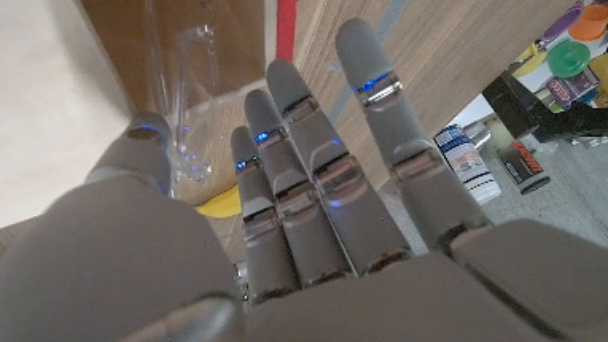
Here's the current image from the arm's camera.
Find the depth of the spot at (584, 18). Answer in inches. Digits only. 30.3
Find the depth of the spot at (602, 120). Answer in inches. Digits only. 29.2
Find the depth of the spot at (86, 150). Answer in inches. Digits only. 5.6
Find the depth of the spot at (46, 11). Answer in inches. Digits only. 3.6
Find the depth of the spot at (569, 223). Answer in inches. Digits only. 53.8
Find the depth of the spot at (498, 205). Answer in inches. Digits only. 50.7
